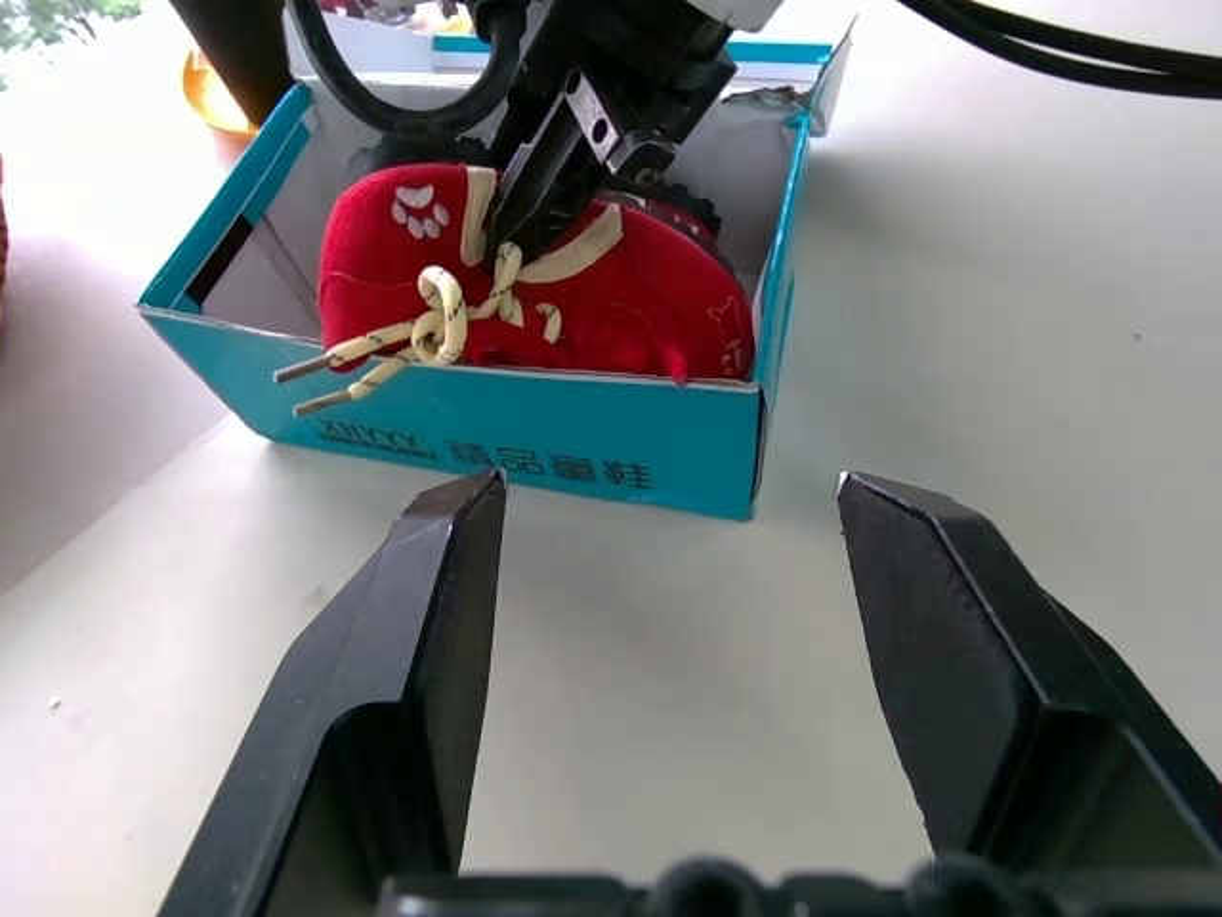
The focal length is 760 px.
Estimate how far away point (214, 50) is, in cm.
38.9
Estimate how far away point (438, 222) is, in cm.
21.9
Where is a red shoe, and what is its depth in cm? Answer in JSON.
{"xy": [634, 295], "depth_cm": 23.3}
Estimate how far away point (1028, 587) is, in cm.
6.9
